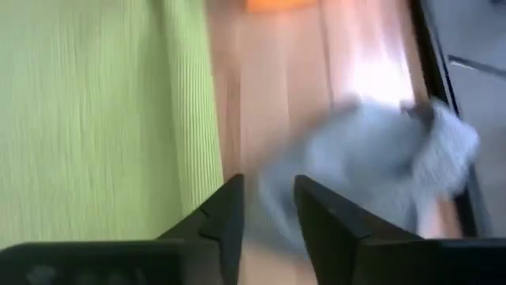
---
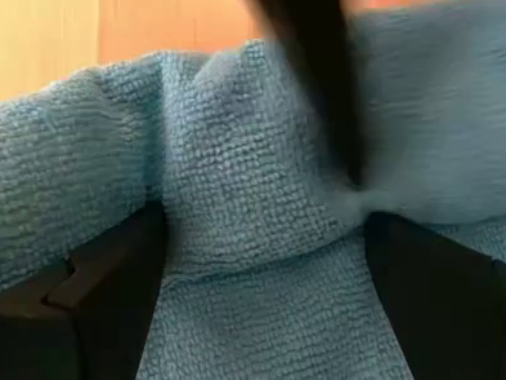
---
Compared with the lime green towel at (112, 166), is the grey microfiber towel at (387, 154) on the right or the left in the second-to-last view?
Right.
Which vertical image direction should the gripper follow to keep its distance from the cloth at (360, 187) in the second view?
Down.
